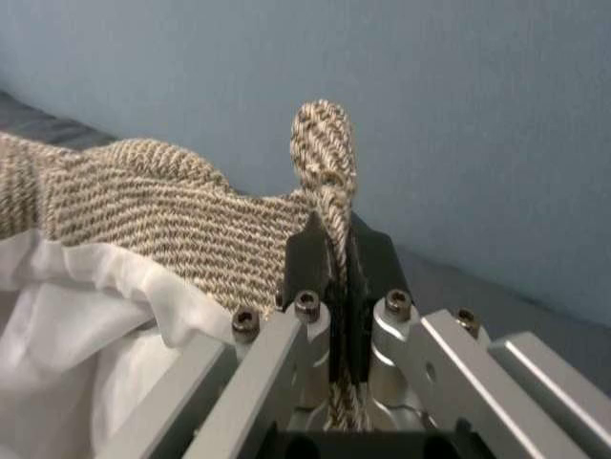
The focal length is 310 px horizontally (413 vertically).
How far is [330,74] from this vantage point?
38.6 centimetres

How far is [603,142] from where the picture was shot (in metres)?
0.282

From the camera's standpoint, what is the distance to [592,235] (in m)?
0.318

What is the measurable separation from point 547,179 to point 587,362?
0.152 metres

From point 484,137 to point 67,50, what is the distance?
799 mm

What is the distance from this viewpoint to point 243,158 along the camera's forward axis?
53.0 cm

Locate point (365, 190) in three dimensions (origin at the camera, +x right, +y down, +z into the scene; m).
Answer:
(0.089, -0.040, 0.436)

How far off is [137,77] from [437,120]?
0.531 meters

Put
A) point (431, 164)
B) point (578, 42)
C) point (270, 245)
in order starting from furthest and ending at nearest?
point (431, 164)
point (578, 42)
point (270, 245)

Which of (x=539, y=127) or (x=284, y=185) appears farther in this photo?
(x=284, y=185)

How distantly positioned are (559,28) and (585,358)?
253 mm

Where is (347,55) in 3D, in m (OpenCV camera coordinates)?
(0.055, -0.153, 0.367)

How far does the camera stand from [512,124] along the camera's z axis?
312 mm

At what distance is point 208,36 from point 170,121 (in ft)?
0.596

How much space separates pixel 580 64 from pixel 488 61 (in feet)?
0.232

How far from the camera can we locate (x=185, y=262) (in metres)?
0.148

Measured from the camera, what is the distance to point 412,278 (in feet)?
1.350

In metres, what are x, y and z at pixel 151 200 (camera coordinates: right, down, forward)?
(-0.076, -0.011, 0.156)

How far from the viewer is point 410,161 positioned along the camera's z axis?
1.253ft

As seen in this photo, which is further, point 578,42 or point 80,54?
point 80,54

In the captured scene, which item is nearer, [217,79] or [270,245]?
[270,245]

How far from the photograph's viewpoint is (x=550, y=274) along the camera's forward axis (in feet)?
1.168

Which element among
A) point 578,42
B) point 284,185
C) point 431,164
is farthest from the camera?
point 284,185
